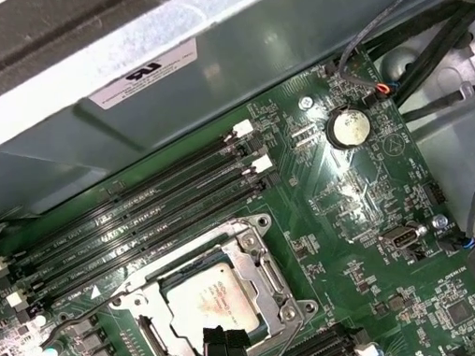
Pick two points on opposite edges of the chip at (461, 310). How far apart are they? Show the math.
Physical span ≈ 1.3 cm
Edge pixels: (450, 317), (471, 306)
Apparent span = √((471 - 450)² + (317 - 306)²) = 24 px
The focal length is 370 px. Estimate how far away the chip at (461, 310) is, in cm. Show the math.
Distance from the camera = focal length × physical span / apparent span = 370 × 1.3 / 24 = 20.0 cm
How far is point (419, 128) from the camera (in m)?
0.220
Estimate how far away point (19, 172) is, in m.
0.131
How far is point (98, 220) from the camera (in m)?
0.207
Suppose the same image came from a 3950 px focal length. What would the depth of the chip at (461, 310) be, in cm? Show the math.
Distance from the camera = focal length × physical span / apparent span = 3950 × 1.3 / 24 = 214.0 cm
